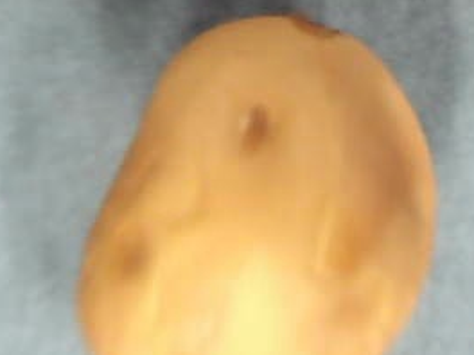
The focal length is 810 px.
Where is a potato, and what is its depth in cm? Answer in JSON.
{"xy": [259, 246], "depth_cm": 14.3}
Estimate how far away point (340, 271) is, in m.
0.142
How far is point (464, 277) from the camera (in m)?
0.200
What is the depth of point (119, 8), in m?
0.191
